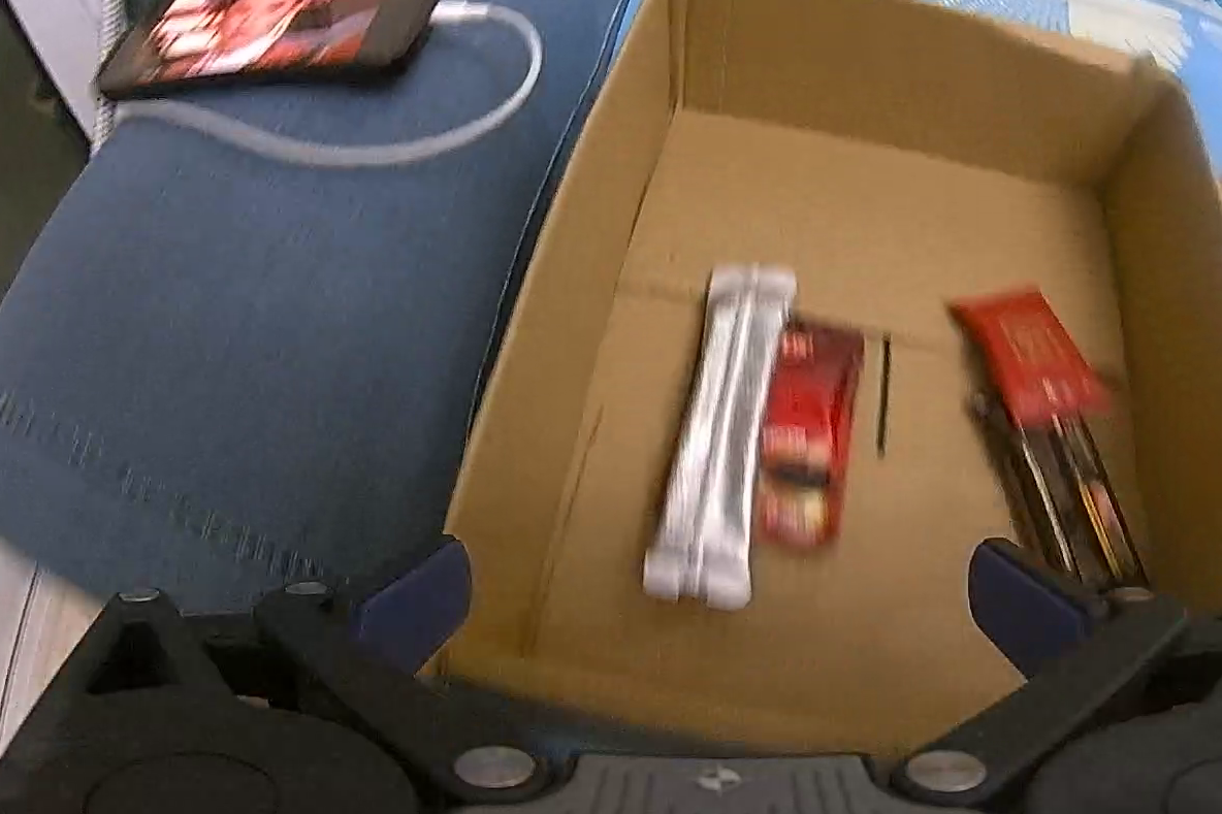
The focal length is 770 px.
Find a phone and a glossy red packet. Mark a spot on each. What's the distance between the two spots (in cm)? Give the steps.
Phone: at (277, 25), depth ≈ 25.7 cm
Glossy red packet: at (813, 432), depth ≈ 33.1 cm
Gap across the image ≈ 28.2 cm
Depth gap = 33.1 - 25.7 = 7.4 cm
Distance = √(gap across the image² + depth gap²) = √(28.2² + 7.4²) = 29.2 cm
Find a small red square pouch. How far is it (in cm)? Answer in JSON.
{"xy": [1030, 355], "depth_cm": 34.7}
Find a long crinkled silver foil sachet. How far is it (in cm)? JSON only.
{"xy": [720, 432], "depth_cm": 31.2}
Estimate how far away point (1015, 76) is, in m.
0.371
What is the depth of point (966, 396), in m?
0.354
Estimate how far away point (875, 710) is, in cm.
27.8
